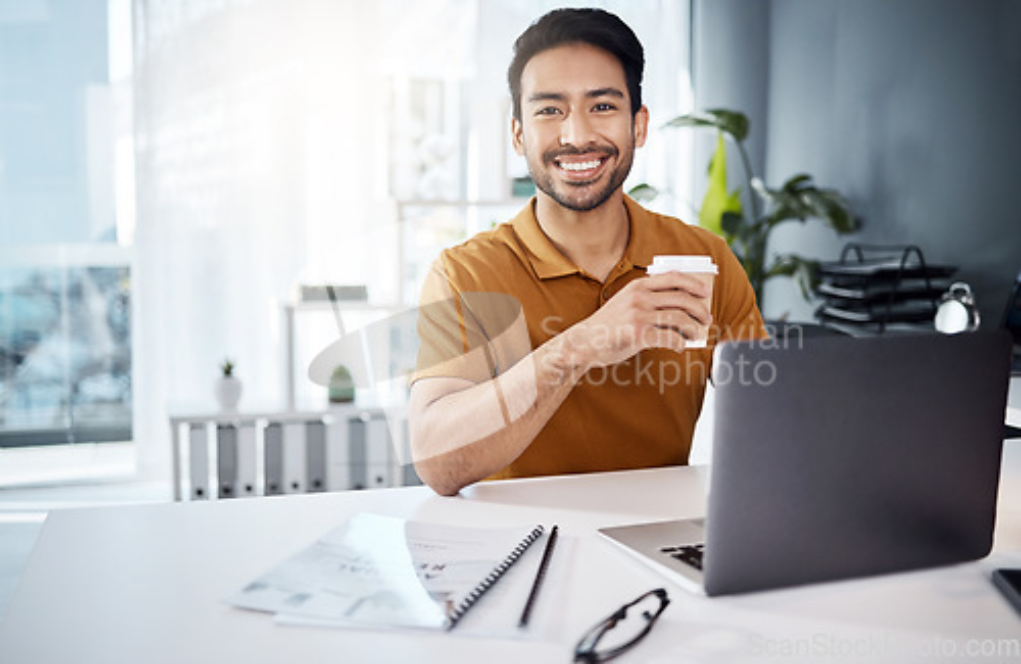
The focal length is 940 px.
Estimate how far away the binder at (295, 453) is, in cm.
307.4
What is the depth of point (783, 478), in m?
0.858
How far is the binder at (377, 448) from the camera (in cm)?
320.9
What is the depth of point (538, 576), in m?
0.902
